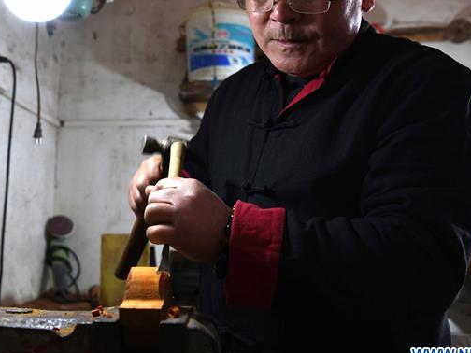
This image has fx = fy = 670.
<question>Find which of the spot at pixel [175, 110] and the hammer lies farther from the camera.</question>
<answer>the spot at pixel [175, 110]</answer>
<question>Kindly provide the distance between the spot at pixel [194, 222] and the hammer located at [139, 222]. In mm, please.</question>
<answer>122 mm</answer>
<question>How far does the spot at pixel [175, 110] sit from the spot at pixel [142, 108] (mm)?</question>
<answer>119 mm</answer>
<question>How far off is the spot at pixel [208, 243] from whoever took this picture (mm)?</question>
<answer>754 mm</answer>
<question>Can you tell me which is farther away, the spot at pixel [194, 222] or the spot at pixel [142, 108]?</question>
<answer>the spot at pixel [142, 108]</answer>
